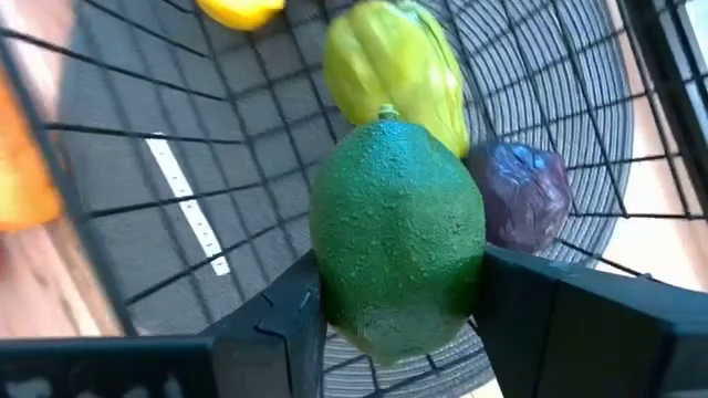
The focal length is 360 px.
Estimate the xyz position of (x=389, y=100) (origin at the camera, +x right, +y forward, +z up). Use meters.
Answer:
(0.015, 0.182, 0.051)

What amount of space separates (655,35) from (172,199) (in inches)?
13.56

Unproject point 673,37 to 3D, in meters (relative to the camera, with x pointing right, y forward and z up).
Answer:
(0.213, 0.242, 0.111)

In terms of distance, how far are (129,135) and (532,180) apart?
24.1cm

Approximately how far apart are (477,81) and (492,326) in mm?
202

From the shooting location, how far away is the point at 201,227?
0.753 ft

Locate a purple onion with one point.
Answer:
(526, 198)

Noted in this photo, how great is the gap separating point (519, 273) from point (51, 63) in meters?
0.283

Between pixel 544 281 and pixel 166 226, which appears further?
pixel 166 226

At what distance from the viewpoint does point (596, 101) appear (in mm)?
251

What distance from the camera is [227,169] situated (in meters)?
0.230

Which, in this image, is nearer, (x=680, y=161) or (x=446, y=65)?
(x=446, y=65)

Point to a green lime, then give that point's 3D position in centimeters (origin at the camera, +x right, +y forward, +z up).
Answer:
[395,239], at (0.8, 8.2, -0.9)

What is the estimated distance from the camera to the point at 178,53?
22.4 cm

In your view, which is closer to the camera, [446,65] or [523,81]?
[446,65]

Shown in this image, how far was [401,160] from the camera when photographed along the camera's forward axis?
8.4 centimetres

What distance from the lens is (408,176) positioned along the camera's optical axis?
0.083 m

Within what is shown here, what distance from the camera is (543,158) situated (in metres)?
0.198

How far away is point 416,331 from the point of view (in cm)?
8.8
